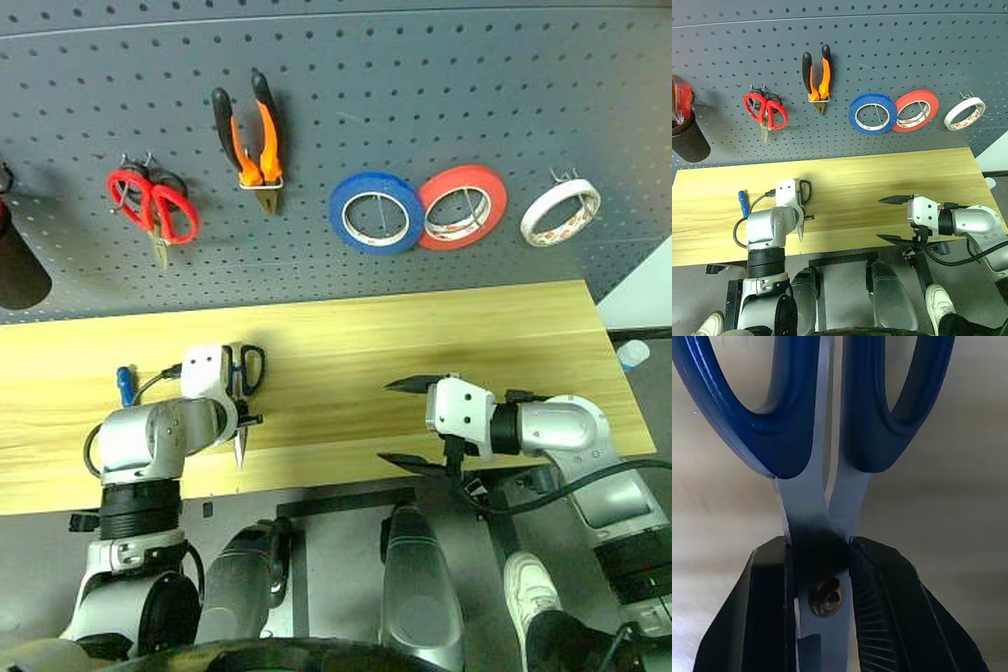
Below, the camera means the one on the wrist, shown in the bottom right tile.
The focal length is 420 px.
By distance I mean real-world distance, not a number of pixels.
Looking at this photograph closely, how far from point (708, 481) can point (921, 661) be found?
95mm

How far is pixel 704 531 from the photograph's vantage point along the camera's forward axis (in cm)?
13.3

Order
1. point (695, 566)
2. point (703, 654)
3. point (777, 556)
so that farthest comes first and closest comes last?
point (695, 566) > point (777, 556) > point (703, 654)

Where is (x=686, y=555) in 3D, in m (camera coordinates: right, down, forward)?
(-0.051, 0.017, 0.131)

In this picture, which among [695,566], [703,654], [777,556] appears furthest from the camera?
[695,566]

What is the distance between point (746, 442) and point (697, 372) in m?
0.015

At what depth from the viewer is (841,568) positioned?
0.323 ft

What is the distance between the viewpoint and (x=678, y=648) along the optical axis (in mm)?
130

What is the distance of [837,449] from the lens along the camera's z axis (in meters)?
0.093

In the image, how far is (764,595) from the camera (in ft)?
0.229

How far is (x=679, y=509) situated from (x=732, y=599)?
0.228 feet

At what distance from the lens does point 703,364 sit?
0.063 m

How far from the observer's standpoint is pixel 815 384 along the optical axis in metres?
0.085

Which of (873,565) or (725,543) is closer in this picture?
(873,565)

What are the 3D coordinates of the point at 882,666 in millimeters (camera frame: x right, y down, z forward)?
(7, 28, 70)

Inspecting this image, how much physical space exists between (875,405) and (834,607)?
0.155 feet

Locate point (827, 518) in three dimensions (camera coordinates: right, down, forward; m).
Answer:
(-0.003, 0.003, 0.094)

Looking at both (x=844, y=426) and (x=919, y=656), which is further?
(x=844, y=426)

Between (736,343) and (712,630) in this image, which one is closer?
(712,630)

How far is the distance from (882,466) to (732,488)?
0.060 m

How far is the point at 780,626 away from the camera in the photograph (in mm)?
65

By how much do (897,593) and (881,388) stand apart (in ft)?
0.145

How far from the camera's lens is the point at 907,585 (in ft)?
0.249
